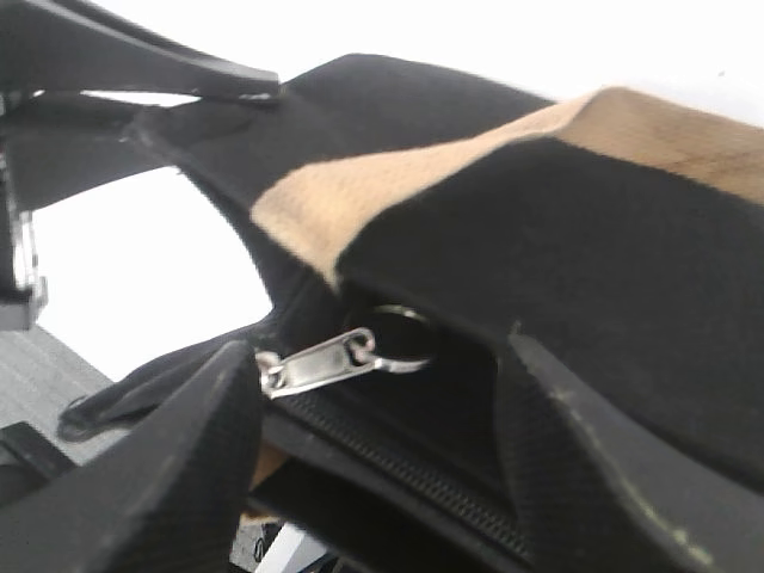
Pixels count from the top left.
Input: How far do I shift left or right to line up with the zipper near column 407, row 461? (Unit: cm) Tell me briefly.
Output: About 0.6 cm right, I think.
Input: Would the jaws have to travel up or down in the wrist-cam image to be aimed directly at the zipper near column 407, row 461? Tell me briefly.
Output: Nudge it down.
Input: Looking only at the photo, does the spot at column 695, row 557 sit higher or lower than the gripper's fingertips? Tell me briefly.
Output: The spot at column 695, row 557 is lower in the photo.
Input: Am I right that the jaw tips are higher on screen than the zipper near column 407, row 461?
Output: Yes.
